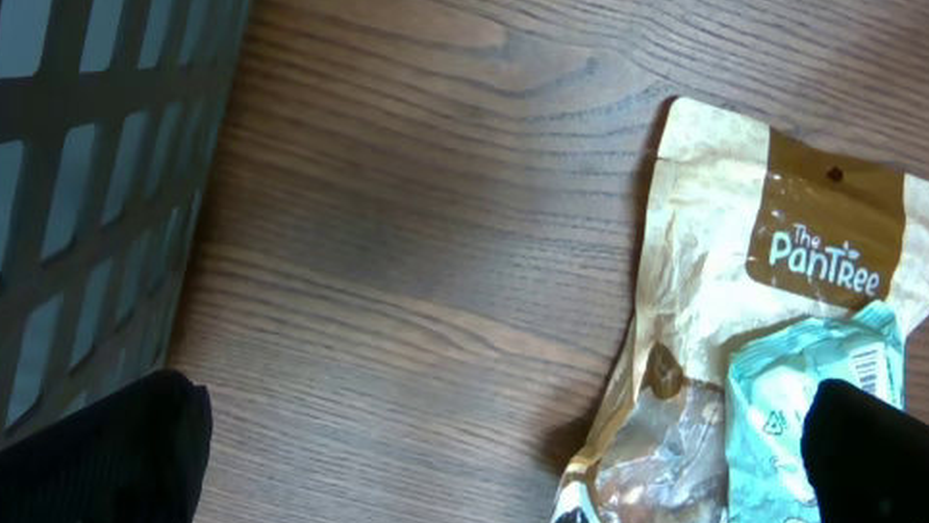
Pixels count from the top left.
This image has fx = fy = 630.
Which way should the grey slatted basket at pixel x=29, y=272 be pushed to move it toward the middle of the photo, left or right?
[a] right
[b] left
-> [a] right
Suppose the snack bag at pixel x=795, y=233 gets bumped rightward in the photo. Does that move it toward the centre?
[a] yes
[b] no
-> [b] no
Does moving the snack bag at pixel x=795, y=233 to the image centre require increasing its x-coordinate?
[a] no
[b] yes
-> [a] no
